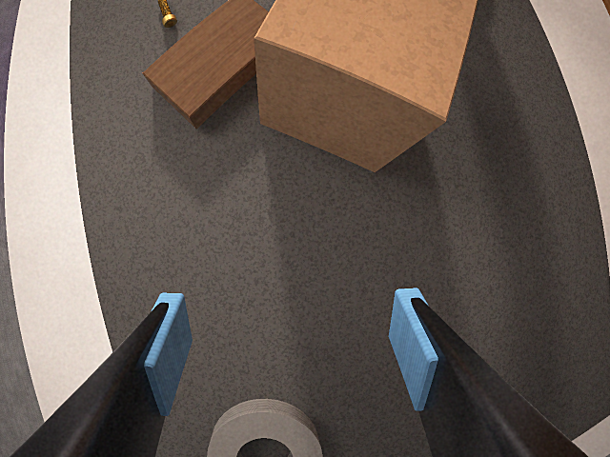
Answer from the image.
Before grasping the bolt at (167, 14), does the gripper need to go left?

Yep

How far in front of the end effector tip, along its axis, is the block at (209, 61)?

12 cm

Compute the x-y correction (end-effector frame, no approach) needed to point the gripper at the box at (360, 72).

2 cm to the right, 7 cm up

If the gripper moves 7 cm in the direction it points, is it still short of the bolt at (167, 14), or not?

Yep

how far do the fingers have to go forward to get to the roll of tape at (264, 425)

4 cm

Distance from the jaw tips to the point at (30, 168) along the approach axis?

11 cm

